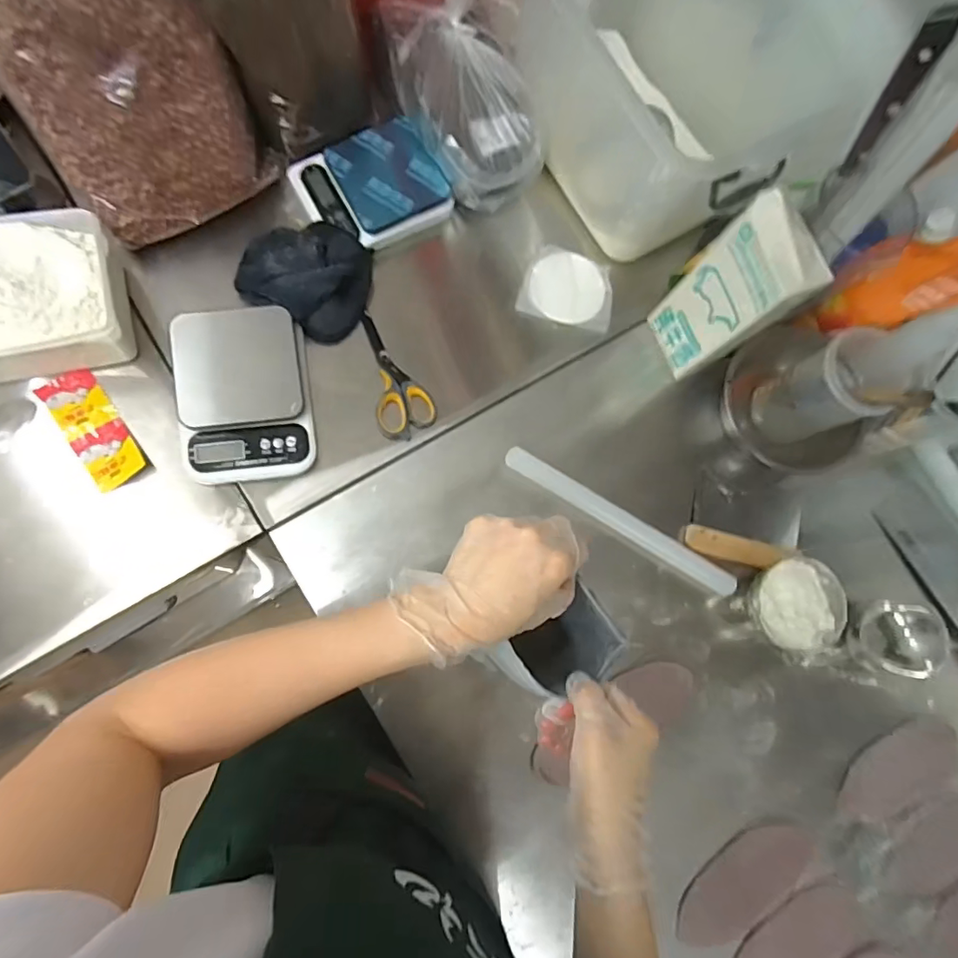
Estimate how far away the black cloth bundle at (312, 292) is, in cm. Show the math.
Opposite edges: (247, 246), (364, 316)
Physical size ≈ 16.3 cm
Apparent size = √((364 - 247)² + (316 - 246)²) = 136 px
Focal length ≈ 530 px
Distance from the camera = focal length × physical size / apparent size = 530 × 16.3 / 136 = 63.5 cm
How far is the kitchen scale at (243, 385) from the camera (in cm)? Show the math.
Opposite edges: (232, 308), (253, 482)
Physical size ≈ 20.3 cm
Apparent size = √((253 - 232)² + (482 - 308)²) = 175 px
Distance from the camera = focal length × physical size / apparent size = 530 × 20.3 / 175 = 61.5 cm
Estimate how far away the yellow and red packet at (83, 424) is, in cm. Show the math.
Opposite edges: (58, 375), (130, 481)
Physical size ≈ 14.6 cm
Apparent size = √((130 - 58)² + (481 - 375)²) = 128 px
Distance from the camera = focal length × physical size / apparent size = 530 × 14.6 / 128 = 60.5 cm
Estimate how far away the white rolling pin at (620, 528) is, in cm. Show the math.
Opposite edges: (506, 453), (733, 593)
Physical size ≈ 33.2 cm
Apparent size = √((733 - 506)² + (593 - 453)²) = 267 px
Distance from the camera = focal length × physical size / apparent size = 530 × 33.2 / 267 = 65.9 cm
